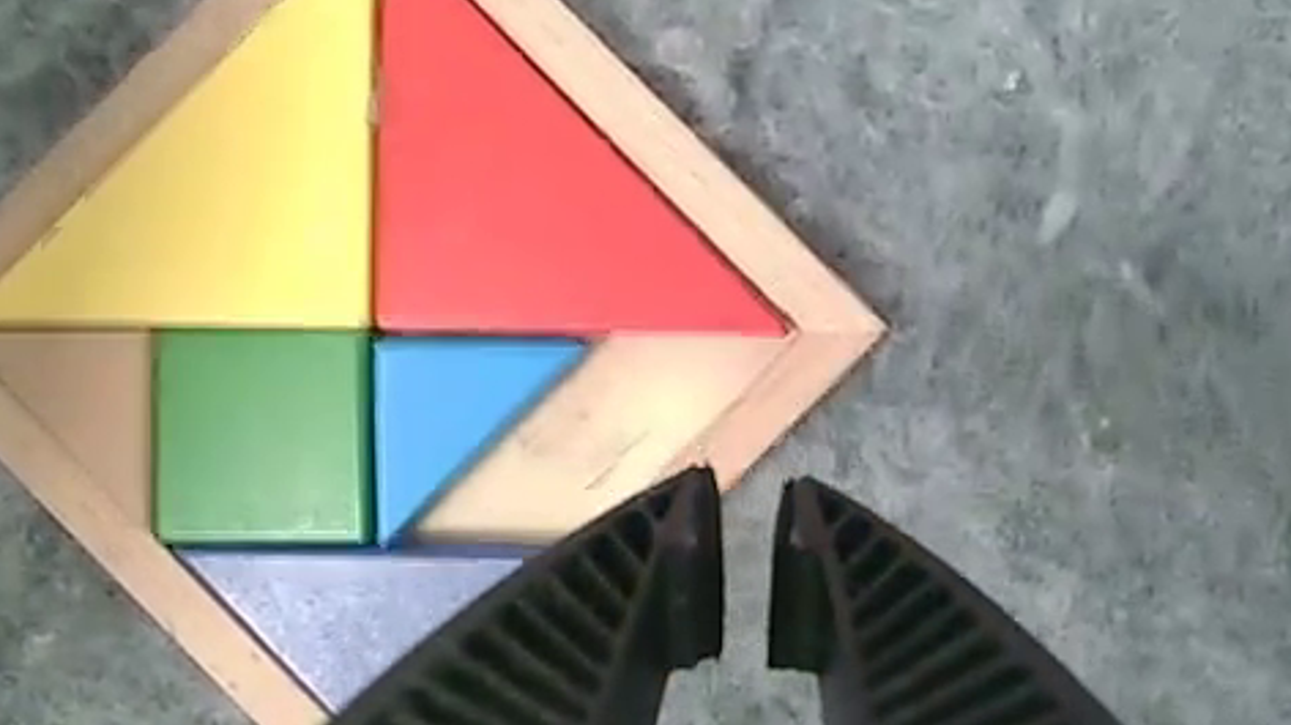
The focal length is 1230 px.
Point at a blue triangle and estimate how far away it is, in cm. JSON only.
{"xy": [447, 395], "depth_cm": 20.6}
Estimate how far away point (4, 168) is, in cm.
21.7
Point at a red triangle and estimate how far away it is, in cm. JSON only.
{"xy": [515, 225], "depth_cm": 20.6}
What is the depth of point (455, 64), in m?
0.207
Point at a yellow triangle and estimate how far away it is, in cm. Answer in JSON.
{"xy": [233, 220], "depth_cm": 20.6}
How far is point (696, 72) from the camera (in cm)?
21.4
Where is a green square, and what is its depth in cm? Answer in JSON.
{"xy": [258, 411], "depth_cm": 20.5}
